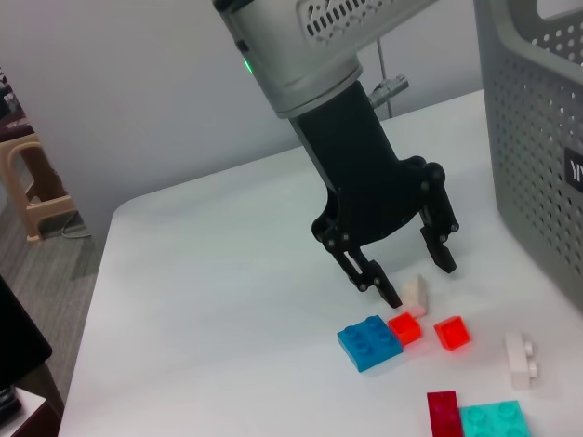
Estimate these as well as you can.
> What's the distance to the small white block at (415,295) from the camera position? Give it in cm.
38.6 centimetres
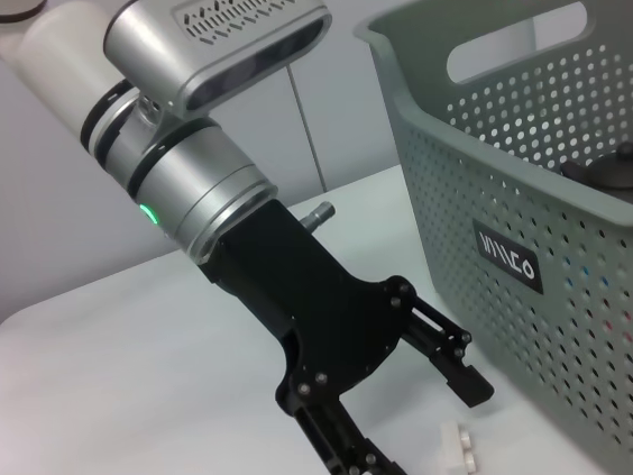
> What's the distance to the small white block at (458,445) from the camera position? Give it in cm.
34.7 centimetres
